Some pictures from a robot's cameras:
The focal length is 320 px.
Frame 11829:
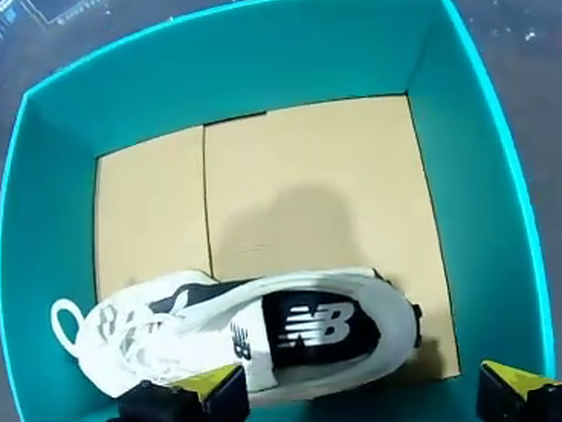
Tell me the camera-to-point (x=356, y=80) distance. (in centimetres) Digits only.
28.4
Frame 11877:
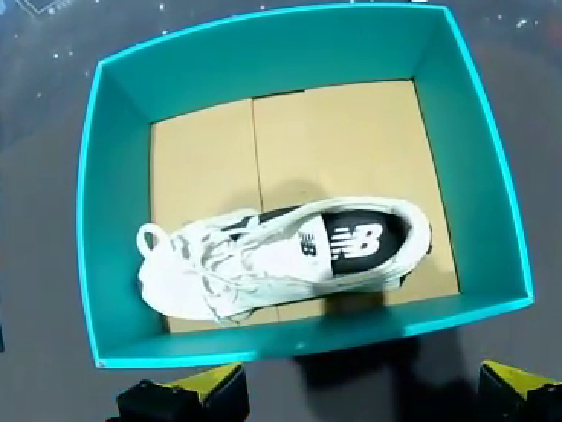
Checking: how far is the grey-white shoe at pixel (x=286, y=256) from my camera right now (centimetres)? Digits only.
26.5
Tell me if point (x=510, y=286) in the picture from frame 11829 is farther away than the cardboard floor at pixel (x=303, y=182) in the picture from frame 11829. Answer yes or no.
no
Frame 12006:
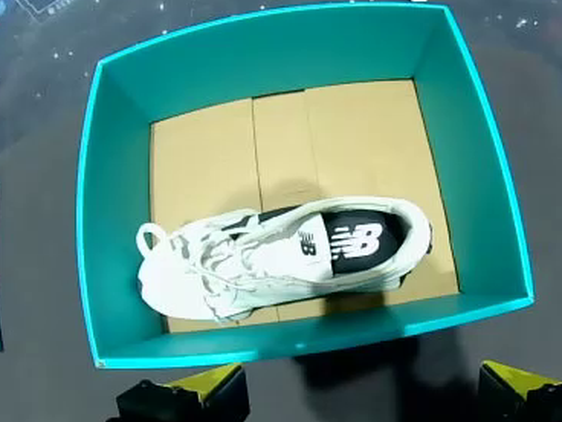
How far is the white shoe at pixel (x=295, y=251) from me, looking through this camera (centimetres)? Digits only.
26.3
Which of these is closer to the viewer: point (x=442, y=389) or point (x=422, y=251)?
point (x=422, y=251)
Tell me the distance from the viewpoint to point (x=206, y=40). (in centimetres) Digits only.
29.6
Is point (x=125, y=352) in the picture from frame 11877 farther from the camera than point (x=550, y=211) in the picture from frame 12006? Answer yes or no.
no
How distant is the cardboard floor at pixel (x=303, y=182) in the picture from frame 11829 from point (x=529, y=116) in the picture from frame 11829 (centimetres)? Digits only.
27.9
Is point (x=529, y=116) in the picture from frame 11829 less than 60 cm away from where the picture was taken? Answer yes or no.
yes
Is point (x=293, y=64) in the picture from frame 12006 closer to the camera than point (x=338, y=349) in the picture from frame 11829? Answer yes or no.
no
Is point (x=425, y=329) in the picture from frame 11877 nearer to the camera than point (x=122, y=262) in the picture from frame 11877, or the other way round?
point (x=425, y=329) in the picture from frame 11877
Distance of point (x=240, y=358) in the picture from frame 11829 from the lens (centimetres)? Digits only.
17.5
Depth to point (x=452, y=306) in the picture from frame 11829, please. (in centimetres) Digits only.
24.4
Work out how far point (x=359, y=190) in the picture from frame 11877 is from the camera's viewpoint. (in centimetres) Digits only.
36.4
